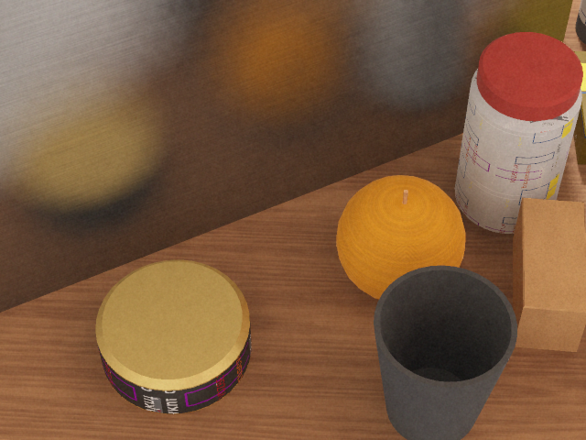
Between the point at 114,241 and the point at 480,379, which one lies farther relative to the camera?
the point at 114,241

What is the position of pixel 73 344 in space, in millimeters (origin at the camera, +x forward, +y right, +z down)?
(730, -126, 71)

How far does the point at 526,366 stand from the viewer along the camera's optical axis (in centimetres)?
72.0

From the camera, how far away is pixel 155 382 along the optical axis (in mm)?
677

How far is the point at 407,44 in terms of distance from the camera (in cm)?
73.2

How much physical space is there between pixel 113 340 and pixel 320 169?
176 millimetres

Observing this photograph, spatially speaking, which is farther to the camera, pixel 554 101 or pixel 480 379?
pixel 554 101

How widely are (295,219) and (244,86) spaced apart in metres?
0.119

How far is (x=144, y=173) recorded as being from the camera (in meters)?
0.710

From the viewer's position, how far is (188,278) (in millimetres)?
715

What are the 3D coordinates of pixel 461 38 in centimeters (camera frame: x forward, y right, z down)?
(75.1, 10.0, -10.7)

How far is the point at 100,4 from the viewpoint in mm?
603

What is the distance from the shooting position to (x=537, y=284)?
2.304ft

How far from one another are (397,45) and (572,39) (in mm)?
202

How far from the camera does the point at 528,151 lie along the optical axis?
2.322 feet

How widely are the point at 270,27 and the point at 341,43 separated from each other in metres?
0.053

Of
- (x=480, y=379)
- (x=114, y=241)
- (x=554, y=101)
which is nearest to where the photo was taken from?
(x=480, y=379)
